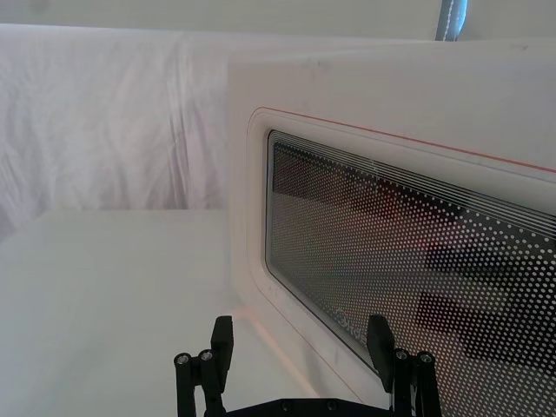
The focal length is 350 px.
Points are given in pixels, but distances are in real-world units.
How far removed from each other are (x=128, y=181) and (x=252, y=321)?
1.462ft

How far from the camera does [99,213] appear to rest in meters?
0.602

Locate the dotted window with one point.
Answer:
(392, 234)

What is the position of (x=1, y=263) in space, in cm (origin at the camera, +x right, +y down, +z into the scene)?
(-36.0, 7.0, 44.0)

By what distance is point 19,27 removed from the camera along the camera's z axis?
57.3 centimetres

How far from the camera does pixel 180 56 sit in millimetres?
598

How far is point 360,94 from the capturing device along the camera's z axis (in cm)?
16.8

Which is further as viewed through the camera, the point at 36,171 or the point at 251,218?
the point at 36,171

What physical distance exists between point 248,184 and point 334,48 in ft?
1.406

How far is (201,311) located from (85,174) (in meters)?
0.443

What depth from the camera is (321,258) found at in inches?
9.45

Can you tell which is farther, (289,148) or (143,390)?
(143,390)

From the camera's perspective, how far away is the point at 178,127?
640 mm

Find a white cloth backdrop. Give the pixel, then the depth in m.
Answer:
[113,122], 0.626 m

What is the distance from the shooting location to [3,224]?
2.217ft

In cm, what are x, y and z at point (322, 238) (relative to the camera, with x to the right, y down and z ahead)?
(2.9, 2.0, 23.5)

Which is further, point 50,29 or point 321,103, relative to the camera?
point 50,29

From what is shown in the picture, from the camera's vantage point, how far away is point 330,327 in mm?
242

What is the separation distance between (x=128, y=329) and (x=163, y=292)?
65mm
